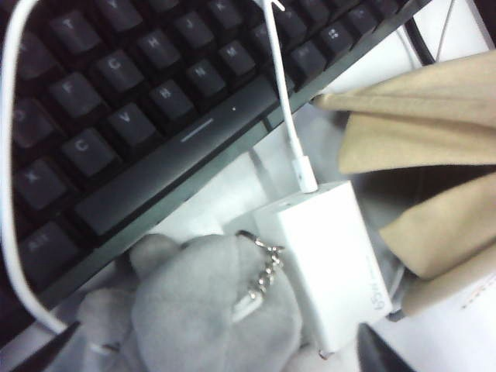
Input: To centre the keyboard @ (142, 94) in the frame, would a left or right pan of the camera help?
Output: Left.
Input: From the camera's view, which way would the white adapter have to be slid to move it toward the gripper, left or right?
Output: Left.
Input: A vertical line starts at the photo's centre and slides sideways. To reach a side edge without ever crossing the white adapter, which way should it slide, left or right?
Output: Left.
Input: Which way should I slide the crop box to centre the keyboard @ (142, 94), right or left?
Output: Left.
